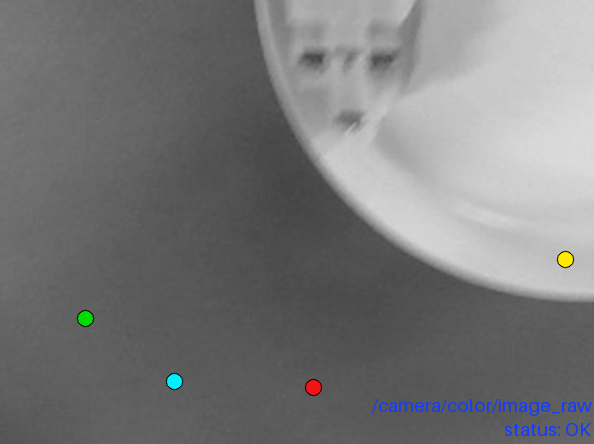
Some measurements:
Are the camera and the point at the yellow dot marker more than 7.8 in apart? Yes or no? Yes
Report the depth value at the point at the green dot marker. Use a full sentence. In this image, the depth of the point at the green dot marker is roughly 13.3 in.
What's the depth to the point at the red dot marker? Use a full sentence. The camera depth at the point at the red dot marker is 12.9 in.
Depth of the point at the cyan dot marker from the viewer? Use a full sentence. The depth of the point at the cyan dot marker is 13.6 in.
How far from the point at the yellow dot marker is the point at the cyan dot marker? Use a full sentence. The vector from the point at the cyan dot marker to the point at the yellow dot marker has a length of 6.7 in.
